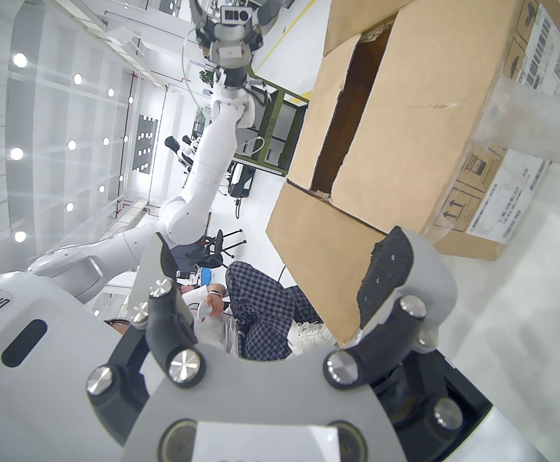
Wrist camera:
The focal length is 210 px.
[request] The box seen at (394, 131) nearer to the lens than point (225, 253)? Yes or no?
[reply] Yes.
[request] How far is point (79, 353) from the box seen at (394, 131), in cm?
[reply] 47.6
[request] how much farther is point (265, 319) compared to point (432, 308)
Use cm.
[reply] 77.5
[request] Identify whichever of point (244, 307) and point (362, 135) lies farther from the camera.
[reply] point (244, 307)
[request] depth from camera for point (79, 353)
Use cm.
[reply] 26.5
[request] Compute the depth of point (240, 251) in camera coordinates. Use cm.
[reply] 341.0
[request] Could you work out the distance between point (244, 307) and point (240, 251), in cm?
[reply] 256.0
